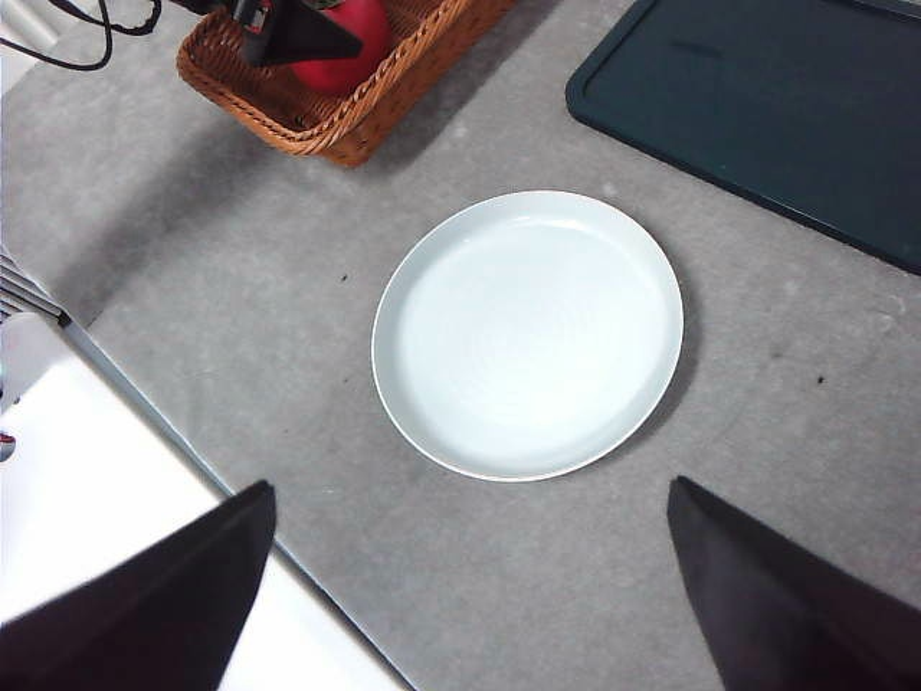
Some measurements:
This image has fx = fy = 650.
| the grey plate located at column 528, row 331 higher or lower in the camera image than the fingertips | higher |
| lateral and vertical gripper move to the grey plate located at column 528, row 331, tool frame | right: 0.034 meters, down: 0.063 meters |
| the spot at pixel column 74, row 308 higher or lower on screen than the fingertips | higher |
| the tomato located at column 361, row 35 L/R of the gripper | left |
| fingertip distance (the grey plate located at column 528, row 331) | 0.274 meters |
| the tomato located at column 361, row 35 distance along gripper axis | 0.411 meters |
